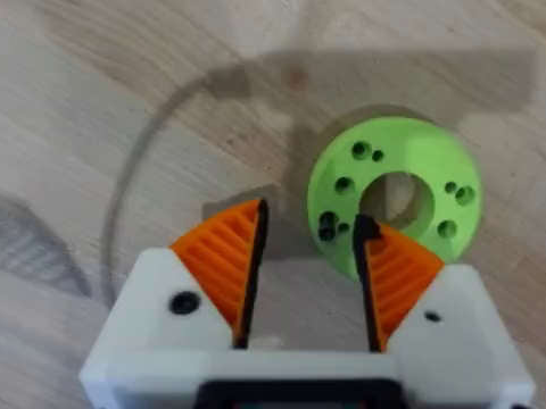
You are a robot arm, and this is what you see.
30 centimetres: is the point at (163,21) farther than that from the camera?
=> Nope.
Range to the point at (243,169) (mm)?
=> 221 millimetres.
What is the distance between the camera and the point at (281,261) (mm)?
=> 233 millimetres.
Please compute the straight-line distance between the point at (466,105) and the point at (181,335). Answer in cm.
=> 17 centimetres.
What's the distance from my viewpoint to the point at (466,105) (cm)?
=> 21 centimetres.
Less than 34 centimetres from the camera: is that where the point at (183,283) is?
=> Yep.
